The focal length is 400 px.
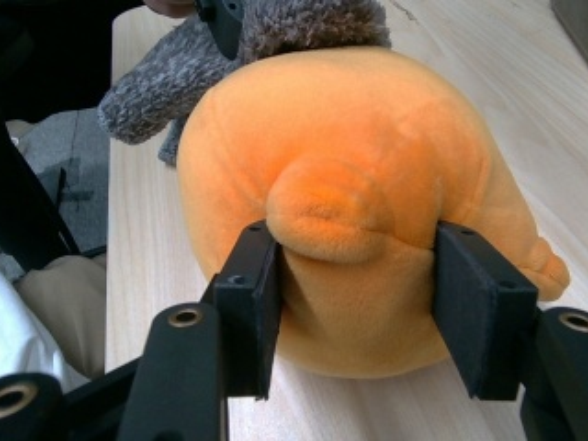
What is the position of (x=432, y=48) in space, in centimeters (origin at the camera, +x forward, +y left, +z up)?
(30.3, -10.8, 13.4)

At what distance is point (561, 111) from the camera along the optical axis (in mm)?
236

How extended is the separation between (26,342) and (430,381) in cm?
24.5

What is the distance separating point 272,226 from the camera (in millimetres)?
87

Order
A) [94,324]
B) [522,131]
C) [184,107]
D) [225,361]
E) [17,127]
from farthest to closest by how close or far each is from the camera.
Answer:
[17,127], [94,324], [522,131], [184,107], [225,361]

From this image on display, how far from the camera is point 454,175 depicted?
94mm

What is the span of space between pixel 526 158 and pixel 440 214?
16.0 centimetres

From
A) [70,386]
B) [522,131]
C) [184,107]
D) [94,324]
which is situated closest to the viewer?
[184,107]

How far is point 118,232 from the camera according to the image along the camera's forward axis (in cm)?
24.3

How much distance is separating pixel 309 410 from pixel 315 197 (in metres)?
0.112

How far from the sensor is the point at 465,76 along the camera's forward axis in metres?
0.275

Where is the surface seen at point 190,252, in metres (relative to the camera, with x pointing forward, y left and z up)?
(0.223, 0.057, -0.018)

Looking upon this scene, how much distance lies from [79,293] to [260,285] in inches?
11.39

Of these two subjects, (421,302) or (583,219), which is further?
(583,219)

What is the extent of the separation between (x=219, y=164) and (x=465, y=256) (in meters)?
0.061

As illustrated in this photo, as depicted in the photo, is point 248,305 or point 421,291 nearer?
point 248,305

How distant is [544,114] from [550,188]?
0.202 ft

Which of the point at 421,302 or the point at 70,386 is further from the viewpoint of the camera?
the point at 70,386

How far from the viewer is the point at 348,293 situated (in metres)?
0.089

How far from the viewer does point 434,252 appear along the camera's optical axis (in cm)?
9.4

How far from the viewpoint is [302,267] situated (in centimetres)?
8.9

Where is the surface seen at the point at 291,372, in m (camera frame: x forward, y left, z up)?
(0.172, 0.001, -0.065)

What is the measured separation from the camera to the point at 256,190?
0.097 metres
